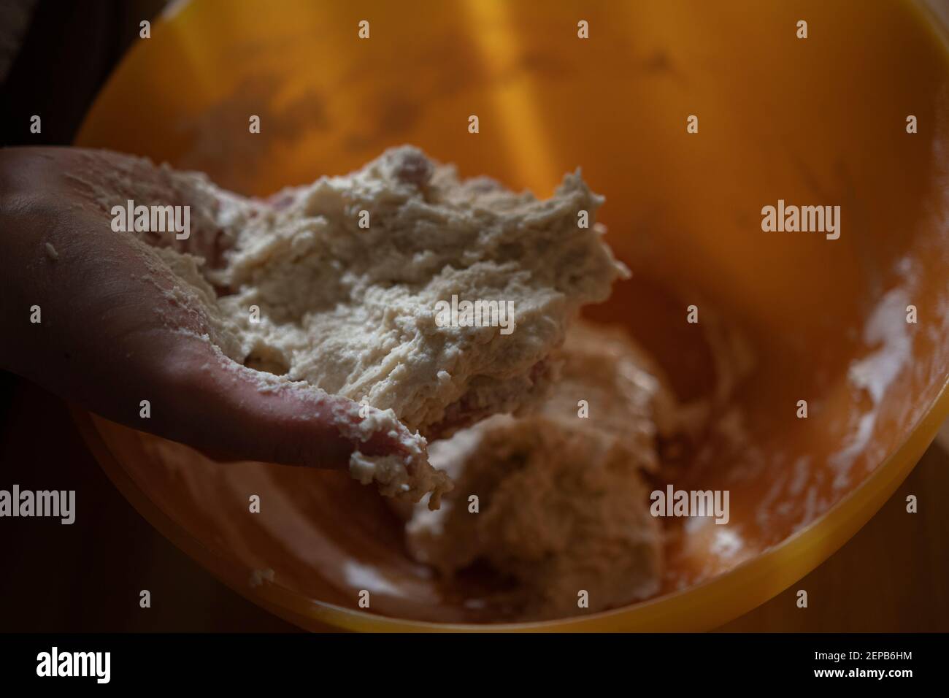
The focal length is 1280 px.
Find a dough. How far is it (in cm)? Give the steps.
Location: (383, 290)
Opposite edges: (103, 203), (604, 298)
Size in the image = √((604 - 103)² + (298 - 203)²) = 510 px
Real size ≈ 14.0 cm
Distance = focal length × real size / size in the image = 1280 × 14.0 / 510 = 35.1 cm
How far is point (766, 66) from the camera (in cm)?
41.7
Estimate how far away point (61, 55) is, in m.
0.43
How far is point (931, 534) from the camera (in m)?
0.39
